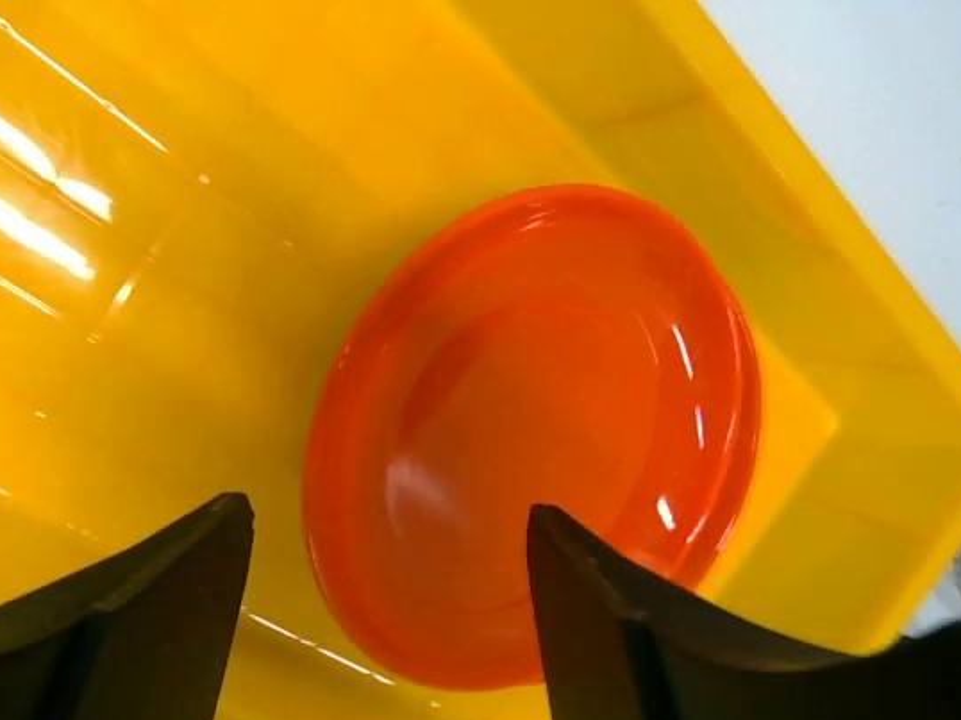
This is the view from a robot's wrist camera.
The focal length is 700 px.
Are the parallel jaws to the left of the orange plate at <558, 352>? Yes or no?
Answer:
yes
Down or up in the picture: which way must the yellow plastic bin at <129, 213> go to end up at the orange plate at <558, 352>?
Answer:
down
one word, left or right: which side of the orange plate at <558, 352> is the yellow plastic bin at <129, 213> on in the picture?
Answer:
left
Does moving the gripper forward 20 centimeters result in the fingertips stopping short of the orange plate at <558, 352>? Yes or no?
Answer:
no
